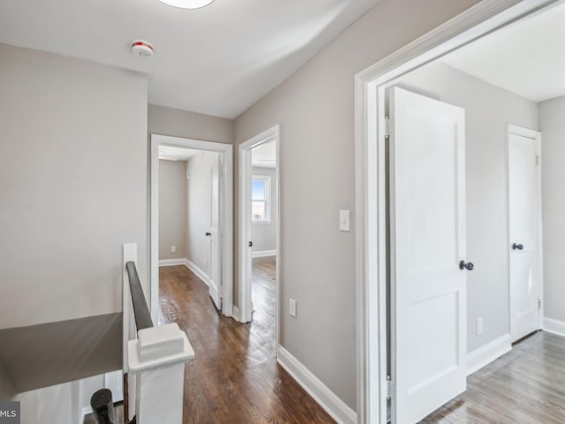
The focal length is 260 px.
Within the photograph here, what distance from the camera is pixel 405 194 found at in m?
1.62

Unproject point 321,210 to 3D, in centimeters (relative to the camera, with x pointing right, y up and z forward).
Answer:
(27, 1, 185)

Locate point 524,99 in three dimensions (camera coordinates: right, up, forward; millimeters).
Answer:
(2556, 1190, 2883)

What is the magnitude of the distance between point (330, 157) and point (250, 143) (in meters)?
1.28

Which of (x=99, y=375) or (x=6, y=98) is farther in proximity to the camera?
(x=99, y=375)

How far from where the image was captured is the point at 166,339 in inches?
21.9

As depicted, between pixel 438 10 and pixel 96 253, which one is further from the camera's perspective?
pixel 96 253

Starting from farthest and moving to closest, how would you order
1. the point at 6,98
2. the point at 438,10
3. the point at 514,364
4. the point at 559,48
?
the point at 514,364
the point at 559,48
the point at 6,98
the point at 438,10

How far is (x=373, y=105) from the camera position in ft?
4.94

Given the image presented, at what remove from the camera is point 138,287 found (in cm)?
121

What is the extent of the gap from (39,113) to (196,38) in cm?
121

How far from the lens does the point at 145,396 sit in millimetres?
528

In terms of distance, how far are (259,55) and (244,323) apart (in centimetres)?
274

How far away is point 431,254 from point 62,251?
254cm

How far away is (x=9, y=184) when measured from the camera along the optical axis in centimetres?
160

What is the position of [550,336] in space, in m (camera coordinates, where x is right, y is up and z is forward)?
(2.83, -1.32, 2.90)

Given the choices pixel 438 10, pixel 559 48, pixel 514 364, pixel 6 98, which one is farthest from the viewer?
pixel 514 364

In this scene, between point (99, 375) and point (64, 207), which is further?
point (99, 375)

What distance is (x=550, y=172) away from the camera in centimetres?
302

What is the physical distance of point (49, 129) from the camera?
1.72m

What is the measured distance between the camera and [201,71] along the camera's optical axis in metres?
2.07

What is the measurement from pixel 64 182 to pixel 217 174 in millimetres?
1843

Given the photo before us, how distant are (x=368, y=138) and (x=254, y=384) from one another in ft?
6.41
